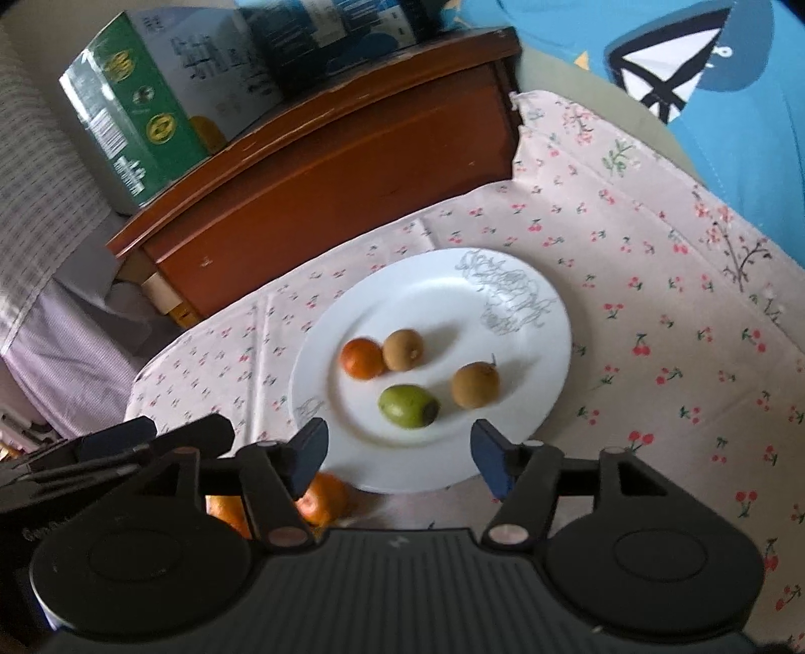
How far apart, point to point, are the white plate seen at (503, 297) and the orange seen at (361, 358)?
4.4 inches
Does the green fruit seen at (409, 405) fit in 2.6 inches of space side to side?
yep
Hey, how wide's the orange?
1.3 inches
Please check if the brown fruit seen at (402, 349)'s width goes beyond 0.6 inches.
yep
